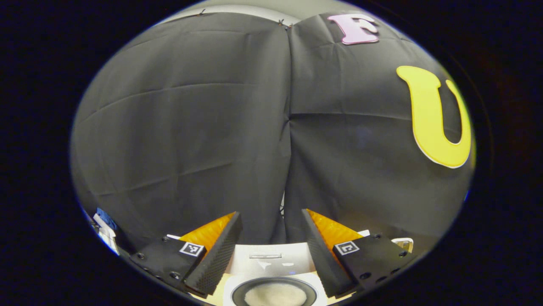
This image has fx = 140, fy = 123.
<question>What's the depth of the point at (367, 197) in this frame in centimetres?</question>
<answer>It's 42.1 cm away.</answer>
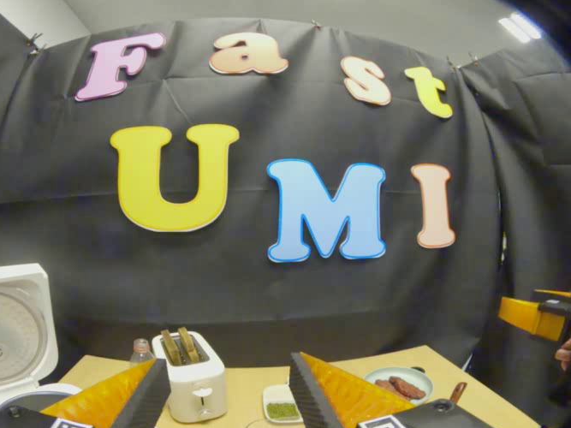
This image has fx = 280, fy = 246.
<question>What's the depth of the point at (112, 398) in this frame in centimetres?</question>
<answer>It's 7.2 cm away.</answer>
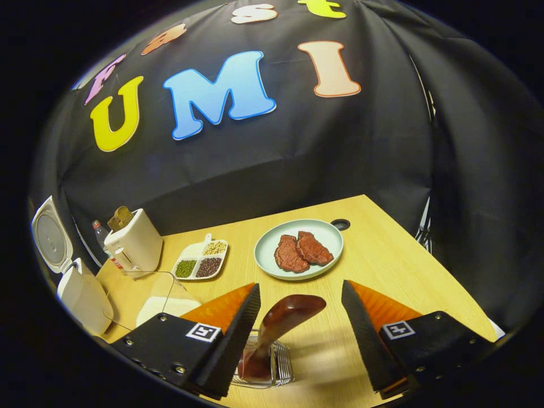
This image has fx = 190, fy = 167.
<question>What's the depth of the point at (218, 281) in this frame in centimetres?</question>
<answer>It's 35.0 cm away.</answer>
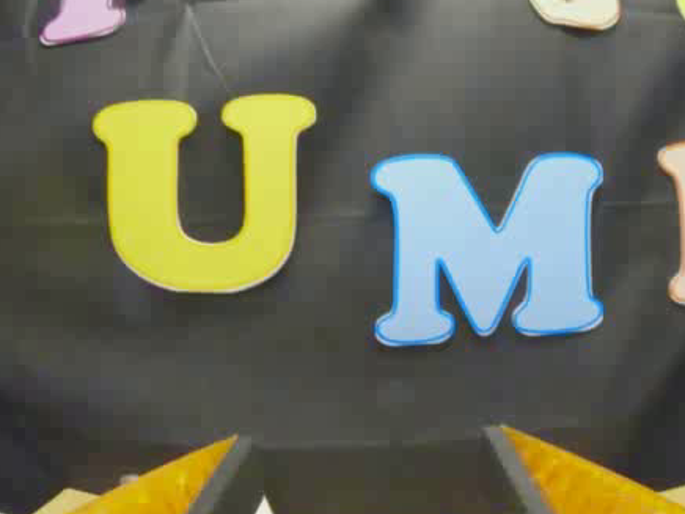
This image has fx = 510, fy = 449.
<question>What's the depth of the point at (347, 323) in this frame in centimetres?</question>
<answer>It's 76.7 cm away.</answer>
